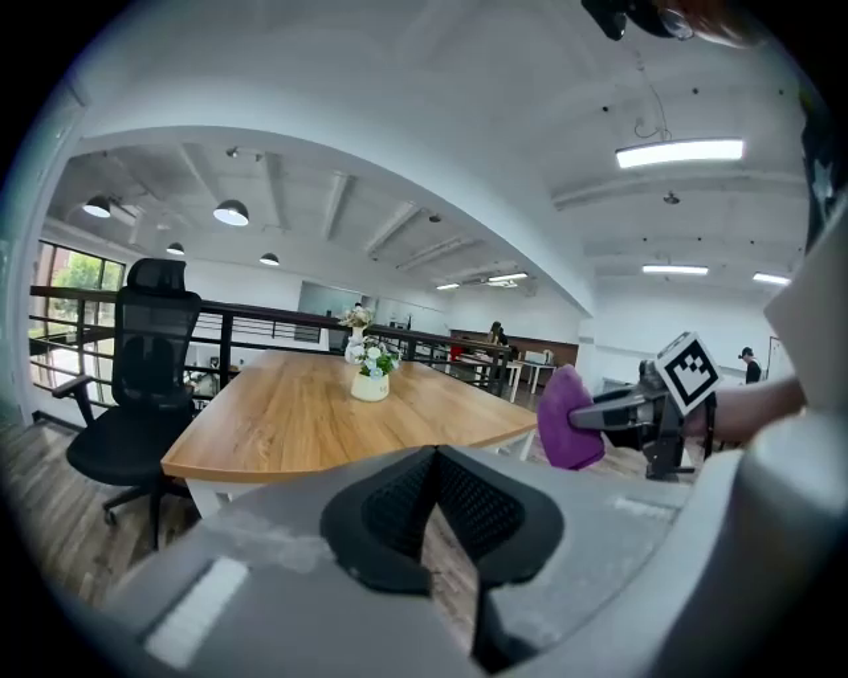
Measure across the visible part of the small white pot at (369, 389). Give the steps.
Real span ~ 11.5 cm
Edges: (351, 387), (388, 387)
Span in pixels = 388 - 351 = 37 px
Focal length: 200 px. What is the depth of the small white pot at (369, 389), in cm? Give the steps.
Depth = focal length * real span / span in pixels = 200 * 11.5 / 37 = 62.2 cm
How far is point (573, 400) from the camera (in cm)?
23.4
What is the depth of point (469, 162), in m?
1.642
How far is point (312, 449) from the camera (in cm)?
30.2
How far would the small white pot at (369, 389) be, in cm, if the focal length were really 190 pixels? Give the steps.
Depth = focal length * real span / span in pixels = 190 * 11.5 / 37 = 59.1 cm
